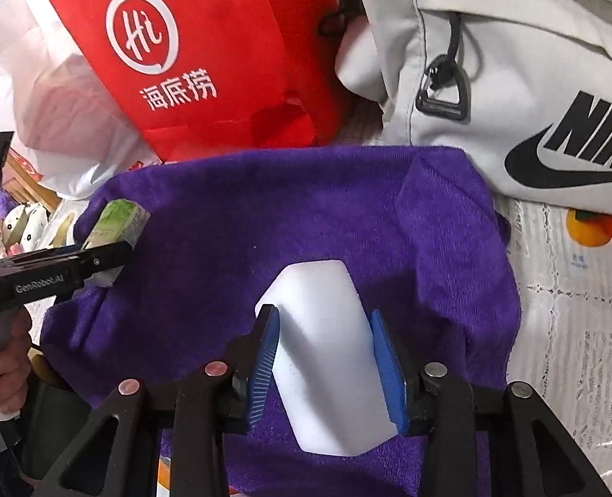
Seen from the camera, which is farther off, the surface at 426,432 or the surface at 266,316?
Options: the surface at 426,432 | the surface at 266,316
the surface at 266,316
Seen from the camera, which is farther off, the surface at 405,46 or the surface at 346,92?
Options: the surface at 405,46 | the surface at 346,92
the surface at 346,92
Seen from the camera, which is farther off, the surface at 302,179 or the surface at 204,204?
Options: the surface at 204,204 | the surface at 302,179
the surface at 204,204
